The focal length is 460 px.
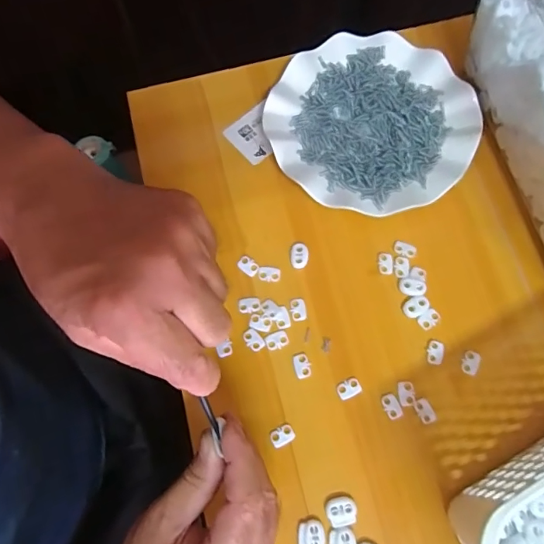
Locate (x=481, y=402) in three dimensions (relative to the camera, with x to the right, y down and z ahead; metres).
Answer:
(0.164, 0.102, 0.359)

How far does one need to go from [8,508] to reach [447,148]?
17.19 inches

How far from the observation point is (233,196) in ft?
1.353

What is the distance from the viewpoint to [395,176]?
40.1 centimetres

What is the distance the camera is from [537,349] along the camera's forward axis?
1.212 feet

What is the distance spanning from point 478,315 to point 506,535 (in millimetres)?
159

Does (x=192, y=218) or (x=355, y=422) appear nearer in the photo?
(x=192, y=218)

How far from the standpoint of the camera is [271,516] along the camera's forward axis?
0.263 metres

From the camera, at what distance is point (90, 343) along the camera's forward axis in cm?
22.9

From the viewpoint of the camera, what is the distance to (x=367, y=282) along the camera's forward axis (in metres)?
0.390

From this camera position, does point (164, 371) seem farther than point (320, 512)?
No

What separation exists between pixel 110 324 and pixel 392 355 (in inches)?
9.73

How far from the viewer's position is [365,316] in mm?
382

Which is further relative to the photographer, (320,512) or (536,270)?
(536,270)

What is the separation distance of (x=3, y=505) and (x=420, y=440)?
0.959ft

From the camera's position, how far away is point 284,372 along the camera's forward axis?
0.369 m

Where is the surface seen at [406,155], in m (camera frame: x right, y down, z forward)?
(0.120, -0.104, 0.409)

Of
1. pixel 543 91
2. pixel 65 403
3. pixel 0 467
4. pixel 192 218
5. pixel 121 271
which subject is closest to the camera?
pixel 121 271

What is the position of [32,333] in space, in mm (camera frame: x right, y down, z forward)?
(-220, 56, 420)

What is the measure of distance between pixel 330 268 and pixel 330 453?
0.488ft

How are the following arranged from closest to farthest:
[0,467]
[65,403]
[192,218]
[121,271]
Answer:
[121,271] < [192,218] < [0,467] < [65,403]

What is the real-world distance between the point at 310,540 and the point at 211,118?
36.8cm

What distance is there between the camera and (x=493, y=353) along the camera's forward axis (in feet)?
1.210
